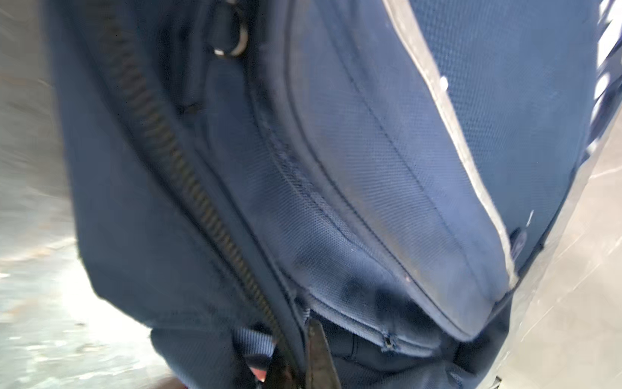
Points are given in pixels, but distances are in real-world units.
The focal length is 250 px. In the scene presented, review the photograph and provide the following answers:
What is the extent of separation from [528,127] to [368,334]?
0.458 feet

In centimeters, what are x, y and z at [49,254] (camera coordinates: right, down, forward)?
(-10.3, 2.2, 9.5)

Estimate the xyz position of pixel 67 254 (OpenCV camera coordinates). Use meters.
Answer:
(-0.099, 0.023, 0.098)

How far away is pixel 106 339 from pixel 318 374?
109mm

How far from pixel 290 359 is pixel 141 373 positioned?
4.15 inches

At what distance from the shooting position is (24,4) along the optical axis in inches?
2.98

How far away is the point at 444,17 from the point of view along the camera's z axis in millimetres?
84

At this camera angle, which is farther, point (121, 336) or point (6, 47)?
point (121, 336)

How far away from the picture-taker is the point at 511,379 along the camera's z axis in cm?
62.8

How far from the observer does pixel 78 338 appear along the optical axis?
0.11 metres

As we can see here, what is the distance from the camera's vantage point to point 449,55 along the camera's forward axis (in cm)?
9.0

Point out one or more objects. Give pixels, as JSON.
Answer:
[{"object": "zip teeth", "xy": [176, 157]}]

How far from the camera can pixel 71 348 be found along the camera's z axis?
0.353 feet

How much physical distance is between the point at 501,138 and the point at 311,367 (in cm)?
13.4

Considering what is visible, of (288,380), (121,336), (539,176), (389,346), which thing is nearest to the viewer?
(288,380)

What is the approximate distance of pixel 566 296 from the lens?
22.90 inches

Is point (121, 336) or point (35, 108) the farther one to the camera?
point (121, 336)

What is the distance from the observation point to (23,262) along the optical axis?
91 millimetres
